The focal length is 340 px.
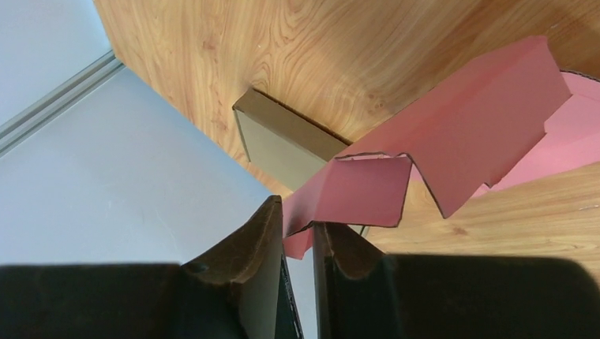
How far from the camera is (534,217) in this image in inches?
10.70

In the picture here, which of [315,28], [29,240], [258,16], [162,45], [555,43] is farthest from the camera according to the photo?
[29,240]

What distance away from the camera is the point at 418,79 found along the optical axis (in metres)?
0.244

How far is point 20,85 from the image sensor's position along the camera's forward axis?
0.566 metres

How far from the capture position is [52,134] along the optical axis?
64.6 centimetres

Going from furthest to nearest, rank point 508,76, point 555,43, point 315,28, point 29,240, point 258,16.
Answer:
point 29,240 > point 258,16 > point 315,28 > point 555,43 > point 508,76

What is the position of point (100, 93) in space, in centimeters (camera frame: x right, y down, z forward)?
(-41.0, -15.7, 68.7)

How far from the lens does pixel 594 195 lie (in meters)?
0.223

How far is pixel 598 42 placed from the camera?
16.1 centimetres

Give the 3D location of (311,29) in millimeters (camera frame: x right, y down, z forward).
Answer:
(9, -115, 275)

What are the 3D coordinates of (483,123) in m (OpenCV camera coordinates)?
(0.066, -0.017, 0.121)

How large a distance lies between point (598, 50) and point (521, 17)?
3.8 centimetres

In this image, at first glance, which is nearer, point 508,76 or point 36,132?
point 508,76

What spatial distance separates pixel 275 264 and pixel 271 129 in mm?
276

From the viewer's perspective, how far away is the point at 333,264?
0.077m

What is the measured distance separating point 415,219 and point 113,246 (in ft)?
1.764

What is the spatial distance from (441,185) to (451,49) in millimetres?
139

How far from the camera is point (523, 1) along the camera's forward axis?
0.549ft

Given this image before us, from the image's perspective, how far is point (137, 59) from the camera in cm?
59.3

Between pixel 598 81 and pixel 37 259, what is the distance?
767mm

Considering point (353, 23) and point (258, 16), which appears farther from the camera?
point (258, 16)

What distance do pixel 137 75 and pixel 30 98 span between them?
19.0cm

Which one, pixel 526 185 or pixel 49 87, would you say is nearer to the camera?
pixel 526 185
